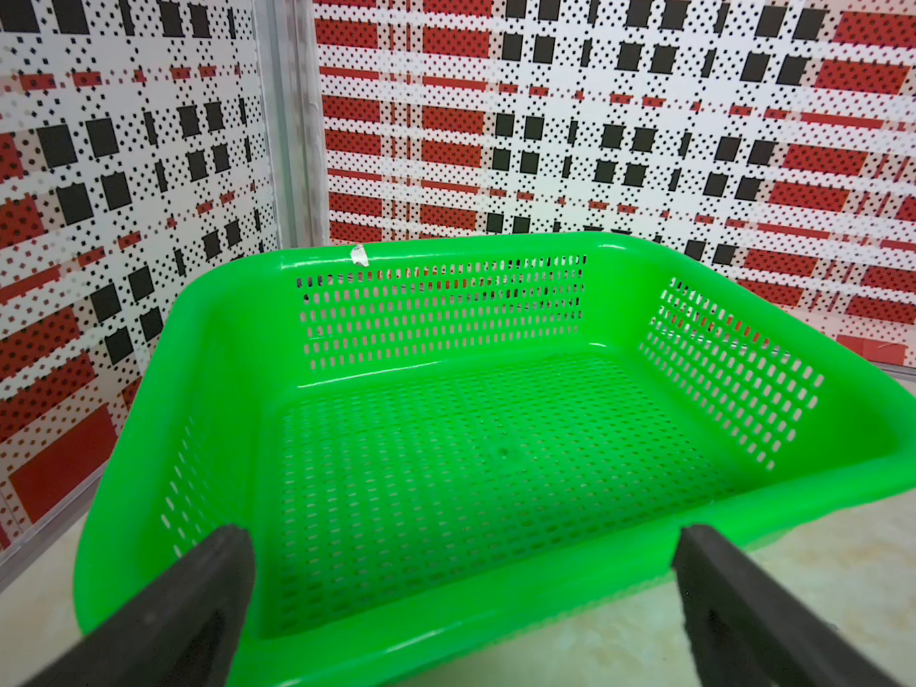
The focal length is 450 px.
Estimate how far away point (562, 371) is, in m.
0.39
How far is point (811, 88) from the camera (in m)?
0.40
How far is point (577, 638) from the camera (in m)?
0.21
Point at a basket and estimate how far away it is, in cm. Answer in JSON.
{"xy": [462, 420], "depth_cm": 33.1}
